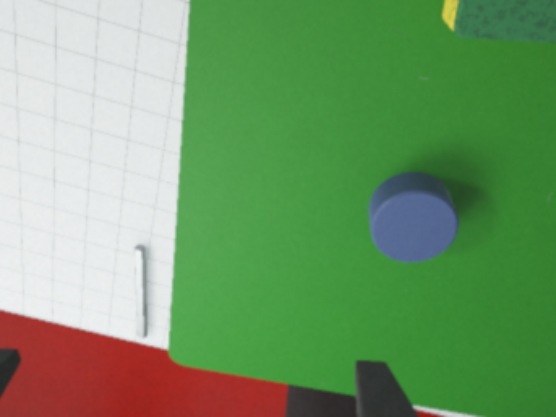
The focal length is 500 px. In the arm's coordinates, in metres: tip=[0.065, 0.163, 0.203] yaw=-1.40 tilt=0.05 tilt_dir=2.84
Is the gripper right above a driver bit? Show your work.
Driver bit: at (141, 291)
Spot straight below the gripper: (263, 122)
Gap right in the image ≈ -0.077 m
Gap up in the image ≈ -0.110 m
Image right, in the arm's axes = (cos(yaw), sin(yaw)) = (cos(-1.40), sin(-1.40)) = (0.170, -0.985)
Image up, in the arm's axes = (-sin(yaw), cos(yaw)) = (0.985, 0.170)
Move = gap right × image right + gap up × image up = -0.077 × (0.170, -0.985) + (-0.110) × (0.985, 0.170) = (-0.121, 0.057) m
Goal = tip + move = (0.065, 0.163) + (-0.121, 0.057) = (-0.056, 0.220) m
Distance to move = √((-0.121)² + 0.057²) = 0.134 m
Lined up (within 0.02 m)? 0.134 ≥ 0.02, so no
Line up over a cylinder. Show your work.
Cylinder: at (412, 218)
Spot straight below the gripper: (263, 122)
Gap right in the image ≈ 0.075 m
Gap up in the image ≈ -0.038 m
Image right, in the arm's axes = (cos(yaw), sin(yaw)) = (cos(-1.40), sin(-1.40)) = (0.170, -0.985)
Image up, in the arm's axes = (-sin(yaw), cos(yaw)) = (0.985, 0.170)
Move = gap right × image right + gap up × image up = 0.075 × (0.170, -0.985) + (-0.038) × (0.985, 0.170) = (-0.025, -0.080) m
Goal = tip + move = (0.065, 0.163) + (-0.025, -0.080) = (0.040, 0.083) m
Distance to move = √((-0.025)² + (-0.080)²) = 0.084 m
Lined up before moving (within 0.02 m)? 0.084 ≥ 0.02, so no
